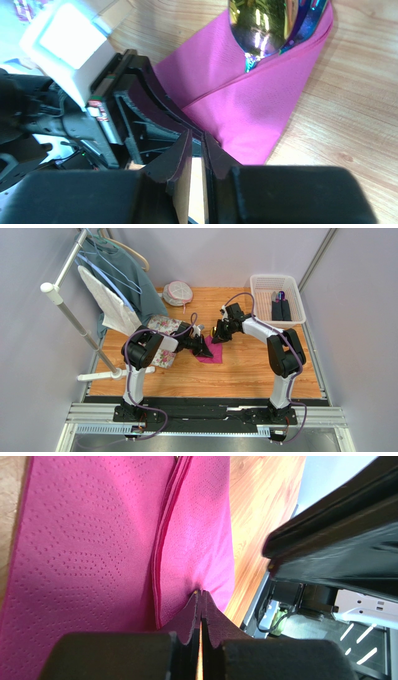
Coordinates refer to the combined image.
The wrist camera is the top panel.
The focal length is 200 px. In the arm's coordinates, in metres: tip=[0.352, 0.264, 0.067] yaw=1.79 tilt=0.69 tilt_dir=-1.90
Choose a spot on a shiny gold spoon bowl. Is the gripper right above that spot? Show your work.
Shiny gold spoon bowl: pixel (259, 28)
Where the gripper would land: (227, 106)
Offset right in the picture ≈ 0.025 m
Offset up in the picture ≈ 0.071 m
Picture right, in the arm's axes = (cos(yaw), sin(yaw)) = (cos(1.79), sin(1.79)) = (-0.217, 0.976)
Picture up, in the arm's axes = (-sin(yaw), cos(yaw)) = (-0.976, -0.217)
Move = offset right × picture right + offset up × picture up = 0.025 × (-0.217, 0.976) + 0.071 × (-0.976, -0.217) = (-0.075, 0.009) m
New position = tip + move = (0.352, 0.264) + (-0.075, 0.009) = (0.277, 0.273) m
Distance to move = √((-0.075)² + 0.009²) = 0.076 m
Lined up (within 0.02 m)? 0.076 ≥ 0.02, so no
